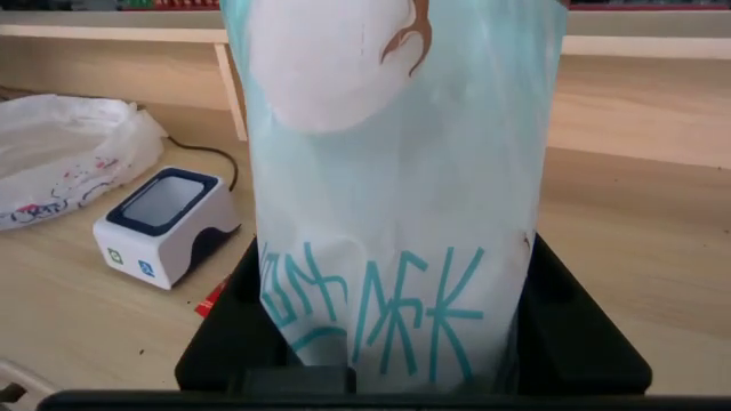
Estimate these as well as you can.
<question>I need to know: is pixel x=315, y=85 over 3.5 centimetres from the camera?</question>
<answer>yes</answer>
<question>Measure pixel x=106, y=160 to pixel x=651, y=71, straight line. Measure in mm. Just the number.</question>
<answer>701</answer>
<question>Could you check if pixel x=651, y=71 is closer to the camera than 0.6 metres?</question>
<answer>yes</answer>
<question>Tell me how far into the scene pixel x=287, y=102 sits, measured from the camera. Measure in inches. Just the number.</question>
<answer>3</answer>
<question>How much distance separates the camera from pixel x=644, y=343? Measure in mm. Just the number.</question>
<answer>296</answer>
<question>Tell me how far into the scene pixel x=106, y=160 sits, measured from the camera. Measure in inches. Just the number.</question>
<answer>20</answer>
